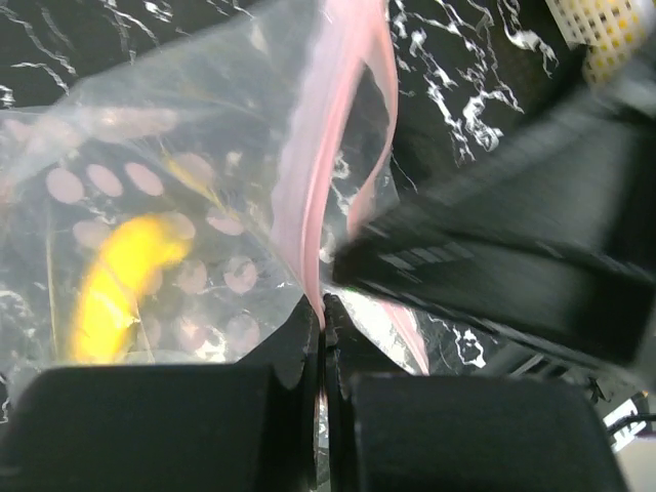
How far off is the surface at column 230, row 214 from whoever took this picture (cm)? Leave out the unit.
33.6
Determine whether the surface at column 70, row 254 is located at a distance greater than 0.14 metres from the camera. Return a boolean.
True
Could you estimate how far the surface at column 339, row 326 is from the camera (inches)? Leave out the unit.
4.3
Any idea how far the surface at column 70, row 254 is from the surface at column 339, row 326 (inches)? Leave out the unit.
11.6
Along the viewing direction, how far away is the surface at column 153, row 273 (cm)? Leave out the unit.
32.8
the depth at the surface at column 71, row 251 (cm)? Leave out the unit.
31.6
